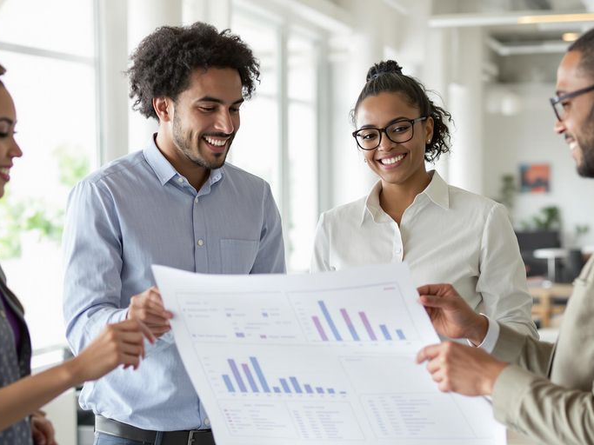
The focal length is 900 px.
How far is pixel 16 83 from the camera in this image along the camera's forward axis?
5.11 m

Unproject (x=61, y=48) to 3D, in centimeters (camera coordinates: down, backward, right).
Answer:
(-108, -554, -146)

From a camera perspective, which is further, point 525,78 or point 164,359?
point 525,78

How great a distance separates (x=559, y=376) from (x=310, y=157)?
29.8ft

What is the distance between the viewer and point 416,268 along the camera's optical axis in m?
2.49

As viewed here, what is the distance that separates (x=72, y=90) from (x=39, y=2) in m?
0.59

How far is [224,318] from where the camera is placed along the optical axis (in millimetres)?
1708

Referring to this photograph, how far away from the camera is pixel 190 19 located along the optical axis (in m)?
6.79

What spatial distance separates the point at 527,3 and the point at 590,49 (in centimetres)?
1055

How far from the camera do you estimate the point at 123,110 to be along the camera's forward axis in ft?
18.2

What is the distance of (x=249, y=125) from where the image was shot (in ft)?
28.2

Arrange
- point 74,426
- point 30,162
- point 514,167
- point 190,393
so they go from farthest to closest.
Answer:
point 514,167 → point 30,162 → point 74,426 → point 190,393

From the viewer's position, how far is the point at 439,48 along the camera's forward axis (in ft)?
39.9

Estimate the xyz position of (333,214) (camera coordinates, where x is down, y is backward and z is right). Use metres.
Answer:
(-0.02, -2.65, 0.11)

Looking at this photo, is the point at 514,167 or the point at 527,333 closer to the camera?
the point at 527,333

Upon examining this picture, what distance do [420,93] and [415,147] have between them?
0.17 meters

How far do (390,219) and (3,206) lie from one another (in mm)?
3085

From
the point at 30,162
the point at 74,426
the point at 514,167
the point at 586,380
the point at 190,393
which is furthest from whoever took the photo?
the point at 514,167

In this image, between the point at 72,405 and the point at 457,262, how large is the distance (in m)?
2.62

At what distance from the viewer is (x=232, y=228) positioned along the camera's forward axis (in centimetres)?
237

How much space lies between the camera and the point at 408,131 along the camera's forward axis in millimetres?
2522

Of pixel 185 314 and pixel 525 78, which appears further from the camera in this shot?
pixel 525 78

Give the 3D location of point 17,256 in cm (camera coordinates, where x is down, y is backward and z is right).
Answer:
(20, -516, -161)
